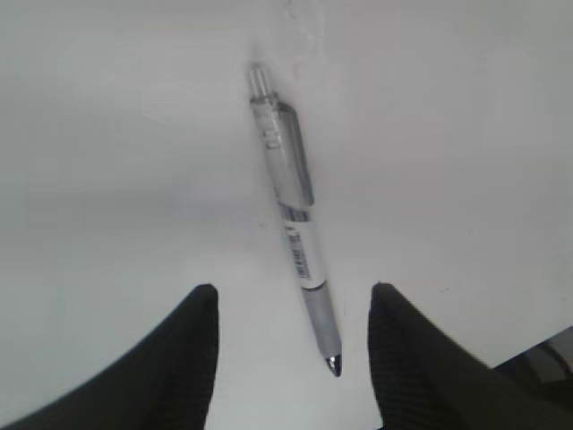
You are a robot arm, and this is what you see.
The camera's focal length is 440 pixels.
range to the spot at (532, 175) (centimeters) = 19.3
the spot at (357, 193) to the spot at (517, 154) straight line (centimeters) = 7.0
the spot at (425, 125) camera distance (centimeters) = 17.8
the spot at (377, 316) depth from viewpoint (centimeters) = 10.9
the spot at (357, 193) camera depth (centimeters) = 18.5
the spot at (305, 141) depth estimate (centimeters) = 17.4
